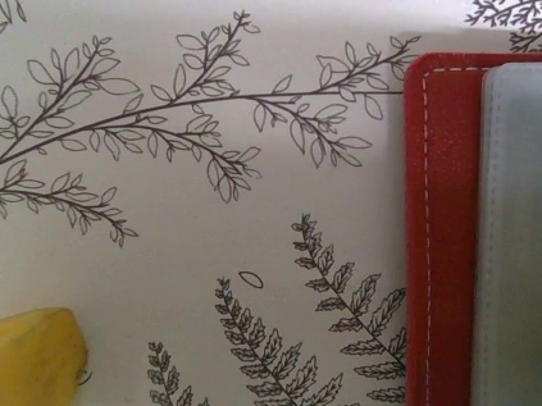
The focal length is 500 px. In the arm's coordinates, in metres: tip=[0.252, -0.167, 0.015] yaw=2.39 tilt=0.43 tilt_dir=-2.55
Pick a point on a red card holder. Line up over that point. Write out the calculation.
Red card holder: at (442, 83)
Going straight down, the gripper lands at: (321, 319)
Offset right in the image ≈ 0.022 m
Offset up in the image ≈ 0.045 m
Image right, in the arm's axes = (cos(yaw), sin(yaw)) = (cos(2.39), sin(2.39)) = (-0.731, 0.683)
Image up, in the arm's axes = (-sin(yaw), cos(yaw)) = (-0.683, -0.731)
Move = offset right * image right + offset up * image up = 0.022 * (-0.731, 0.683) + 0.045 * (-0.683, -0.731) = (-0.047, -0.018) m
New position = tip + move = (0.252, -0.167) + (-0.047, -0.018) = (0.205, -0.185) m
Distance to move = sqrt((-0.047)^2 + (-0.018)^2) = 0.050 m
Lined up before the move (within 0.02 m)? 0.050 >= 0.02, so no
